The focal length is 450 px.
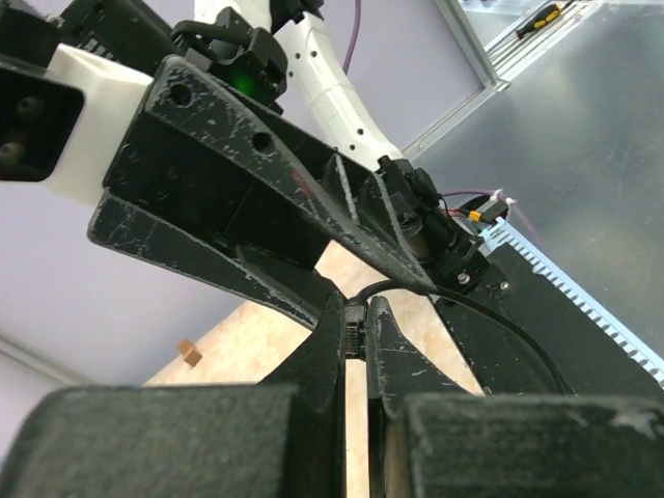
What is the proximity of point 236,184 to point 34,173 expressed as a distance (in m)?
0.069

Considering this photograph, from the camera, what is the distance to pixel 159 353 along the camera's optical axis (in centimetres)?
97.1

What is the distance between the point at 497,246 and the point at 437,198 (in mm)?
93

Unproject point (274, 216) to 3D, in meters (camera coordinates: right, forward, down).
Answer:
(-0.024, 0.195, -0.014)

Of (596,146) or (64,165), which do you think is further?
(596,146)

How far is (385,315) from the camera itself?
0.122 meters

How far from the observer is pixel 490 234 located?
53.9 centimetres

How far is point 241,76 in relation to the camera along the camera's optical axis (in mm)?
291

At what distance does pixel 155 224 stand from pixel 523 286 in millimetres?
388

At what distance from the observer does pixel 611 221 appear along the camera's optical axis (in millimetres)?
434

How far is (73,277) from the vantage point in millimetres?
858

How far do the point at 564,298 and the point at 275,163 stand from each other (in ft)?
1.168

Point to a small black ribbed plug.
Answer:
[355, 336]

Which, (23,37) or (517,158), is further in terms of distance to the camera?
(517,158)

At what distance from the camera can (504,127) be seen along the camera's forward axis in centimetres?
67.2

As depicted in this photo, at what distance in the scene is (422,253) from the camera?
1.788 ft

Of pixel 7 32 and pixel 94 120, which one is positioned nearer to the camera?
pixel 7 32

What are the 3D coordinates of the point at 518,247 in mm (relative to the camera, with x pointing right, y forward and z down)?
(212, 497, -2)
